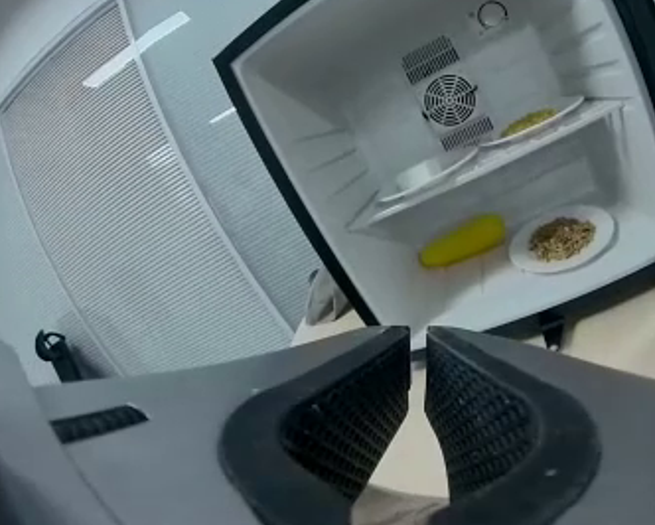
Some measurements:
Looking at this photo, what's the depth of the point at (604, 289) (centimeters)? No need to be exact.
approximately 25 centimetres

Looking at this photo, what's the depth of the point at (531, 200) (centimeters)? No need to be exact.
approximately 40 centimetres

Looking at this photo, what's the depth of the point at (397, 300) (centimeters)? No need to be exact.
approximately 42 centimetres

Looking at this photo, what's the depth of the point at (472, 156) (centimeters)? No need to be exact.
approximately 31 centimetres

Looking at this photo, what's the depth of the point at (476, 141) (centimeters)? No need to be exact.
approximately 40 centimetres

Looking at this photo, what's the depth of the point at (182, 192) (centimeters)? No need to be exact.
approximately 142 centimetres

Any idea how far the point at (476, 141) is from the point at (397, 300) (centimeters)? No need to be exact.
approximately 28 centimetres

